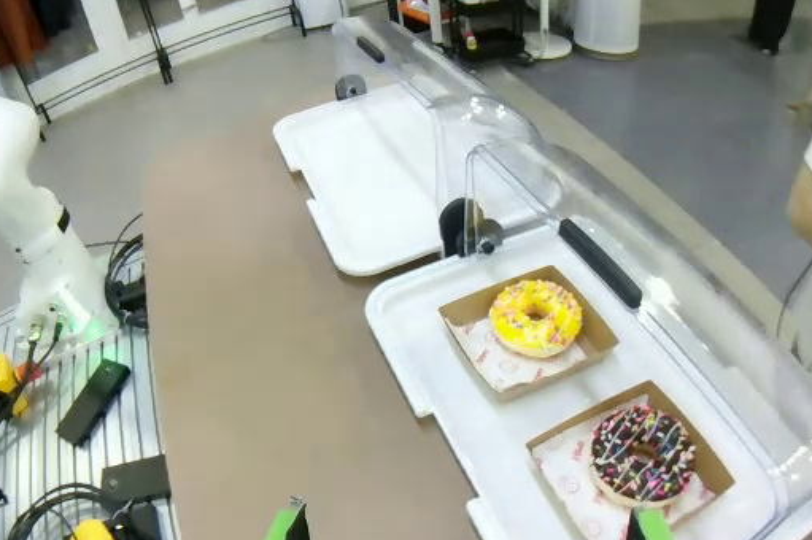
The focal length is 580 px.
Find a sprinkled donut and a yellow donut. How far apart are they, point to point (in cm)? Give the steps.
Sprinkled donut: at (642, 448), depth ≈ 46.6 cm
Yellow donut: at (536, 316), depth ≈ 59.3 cm
Difference in the image plane ≈ 13.9 cm
Depth difference = 59.3 − 46.6 = 12.7 cm
Distance = √(difference in the image plane² + depth difference²) = √(13.9² + 12.7²) = 18.8 cm
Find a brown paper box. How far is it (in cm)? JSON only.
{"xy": [596, 340], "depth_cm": 57.2}
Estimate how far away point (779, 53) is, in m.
2.91
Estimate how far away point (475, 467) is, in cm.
50.8
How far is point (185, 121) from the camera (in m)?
2.66
